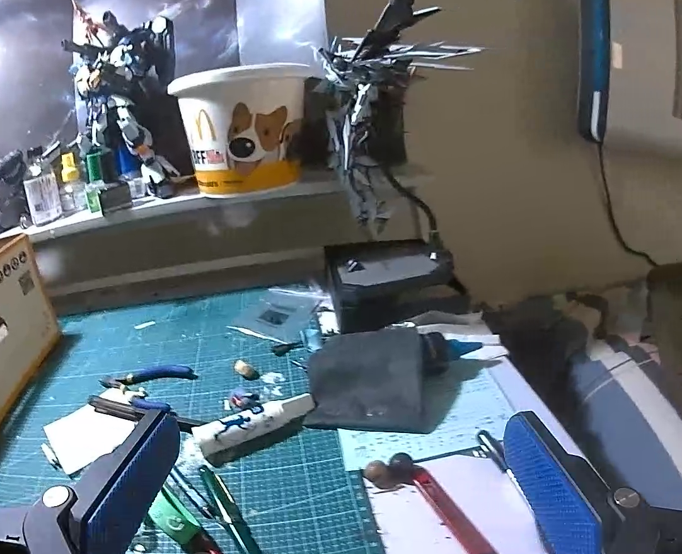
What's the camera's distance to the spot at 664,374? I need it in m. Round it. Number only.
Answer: 0.47
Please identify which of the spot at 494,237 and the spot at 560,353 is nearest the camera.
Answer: spot at 560,353
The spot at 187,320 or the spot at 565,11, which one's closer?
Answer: spot at 187,320
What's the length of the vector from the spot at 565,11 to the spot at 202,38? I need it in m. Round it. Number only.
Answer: 0.68
